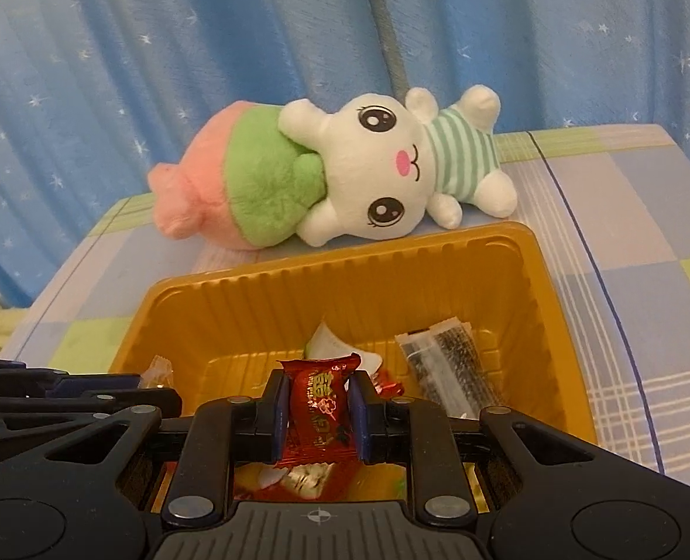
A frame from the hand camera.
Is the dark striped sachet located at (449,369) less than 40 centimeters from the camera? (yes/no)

Yes

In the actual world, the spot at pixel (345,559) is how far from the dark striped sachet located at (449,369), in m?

0.205 meters

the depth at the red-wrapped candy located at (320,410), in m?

0.134 meters

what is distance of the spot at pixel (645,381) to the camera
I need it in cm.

21.9 centimeters

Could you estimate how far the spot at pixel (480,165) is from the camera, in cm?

35.1 centimeters

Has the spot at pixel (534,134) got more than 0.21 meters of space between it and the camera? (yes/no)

Yes

